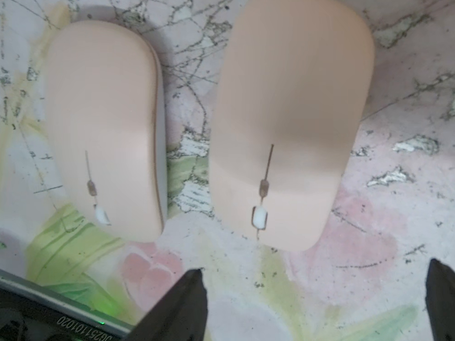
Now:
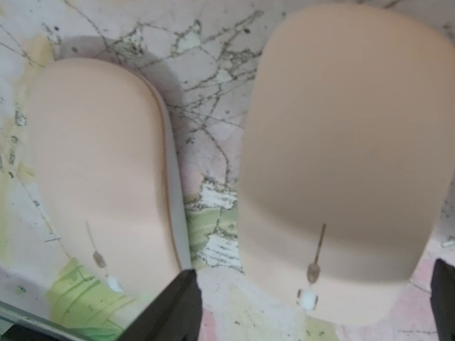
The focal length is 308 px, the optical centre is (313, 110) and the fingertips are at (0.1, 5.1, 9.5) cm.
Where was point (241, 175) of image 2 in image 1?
[214, 123]
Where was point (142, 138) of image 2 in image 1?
[140, 84]
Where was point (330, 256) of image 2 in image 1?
[277, 177]
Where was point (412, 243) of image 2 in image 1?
[336, 166]
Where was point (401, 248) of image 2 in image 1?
[327, 167]
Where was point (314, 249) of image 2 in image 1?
[264, 169]
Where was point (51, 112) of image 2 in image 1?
[68, 61]
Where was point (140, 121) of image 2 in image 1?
[140, 70]
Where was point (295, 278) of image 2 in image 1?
[250, 196]
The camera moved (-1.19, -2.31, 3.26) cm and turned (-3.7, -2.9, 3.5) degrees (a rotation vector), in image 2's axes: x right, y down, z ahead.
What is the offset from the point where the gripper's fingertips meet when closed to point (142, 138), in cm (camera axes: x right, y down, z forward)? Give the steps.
Match in image 1: (140, 84)
Lens distortion: small
Without the rotation = (140, 84) rotated by (3.7, 2.9, -3.5) degrees = (157, 75)
Shift in y = 75 - 138 = -63 px
Pixels from centre = 75 - 110 = -35 px
Depth = (focal length * move down - pixels from centre * move ahead) / shift = (308 * (-2.31) - (-35) * 3.26) / (-63) = (-711.48 - (-114.1)) / (-63) = -597.38 / (-63) = 9.5 cm
Right of the camera = (x - centre x) * depth / focal length = (142 - 313) * 9.5 / 308 = -5.3 cm
Down from the camera = (y - centre y) * depth / focal length = (138 - 110) * 9.5 / 308 = 0.9 cm
Offset = (right, down, depth) - fingertips = (-5.3, 0.9, 9.5) - (0.1, 5.1, 9.5) = (-5.4, -4.2, 0.0) cm
Between the fingers? no
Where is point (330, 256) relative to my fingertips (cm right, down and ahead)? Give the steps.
Match in image 1: (277, 177)
Lens distortion: small
Without the rotation = (277, 177) rotated by (3.7, 2.9, -3.5) degrees = (297, 158)
Shift in y = 158 - 256 = -98 px
Pixels from centre = 158 - 110 = 48 px
Depth = (focal length * move down - pixels from centre * move ahead) / shift = (308 * (-2.31) - 48 * 3.26) / (-98) = (-711.48 - 156.48) / (-98) = -867.96 / (-98) = 8.9 cm
Right of the camera ~ 0.5 cm
Down from the camera ~ 3.9 cm
Offset = (right, down, depth) - fingertips = (0.5, 3.9, 8.9) - (0.1, 5.1, 9.5) = (0.4, -1.2, -0.6) cm
Between the fingers? maybe
